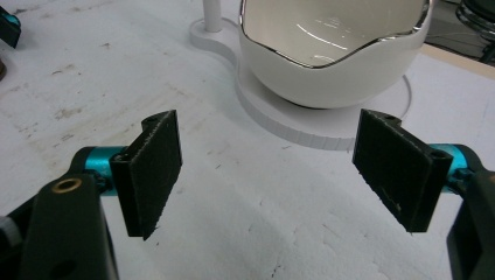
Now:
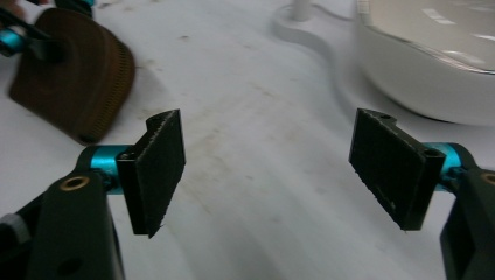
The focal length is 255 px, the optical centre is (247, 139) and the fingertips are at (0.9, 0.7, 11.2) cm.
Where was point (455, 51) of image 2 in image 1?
[318, 56]
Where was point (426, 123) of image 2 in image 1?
[303, 110]
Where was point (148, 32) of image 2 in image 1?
[69, 39]
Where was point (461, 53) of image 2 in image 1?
[322, 56]
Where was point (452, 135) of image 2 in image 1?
[321, 118]
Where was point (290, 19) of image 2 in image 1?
[203, 30]
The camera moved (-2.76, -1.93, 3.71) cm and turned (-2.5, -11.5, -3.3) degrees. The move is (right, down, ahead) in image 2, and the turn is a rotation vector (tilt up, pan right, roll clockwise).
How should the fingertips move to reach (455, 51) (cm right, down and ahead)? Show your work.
Match in image 1: (318, 56)
Lens distortion: small
Without the rotation = (318, 56) rotated by (2.5, 11.5, 3.3) degrees = (385, 42)
Parallax in x = 385 − 455 = -70 px
Pixels from centre = 385 − 247 = 138 px
Depth = (focal length × move right − pixels from centre × move ahead) / parallax = (255 × (-2.76) − 138 × 3.71) / (-70) = (-703.8 − 511.98) / (-70) = -1215.78 / (-70) = 17.4 cm
Right of the camera ≈ 14.4 cm
Down from the camera ≈ -6.1 cm
From the fingertips = (right, down, depth) − fingertips = (14.4, -6.1, 17.4) − (0.9, 0.7, 11.2) = (13.5, -6.8, 6.2) cm
Between the fingers? no
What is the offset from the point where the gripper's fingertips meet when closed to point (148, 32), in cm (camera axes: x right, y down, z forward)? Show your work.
Match in image 1: (69, 39)
Lens distortion: small
Without the rotation = (69, 39) rotated by (2.5, 11.5, 3.3) degrees = (140, 29)
Parallax in x = 140 − 148 = -8 px, too small to triangulate
Depth ≈ 29.6 cm
Right of the camera ≈ -11.5 cm
Down from the camera ≈ -12.6 cm
From the fingertips = (right, down, depth) − fingertips = (-11.5, -12.6, 29.6) − (0.9, 0.7, 11.2) = (-12.4, -13.3, 18.4) cm
Between the fingers? no
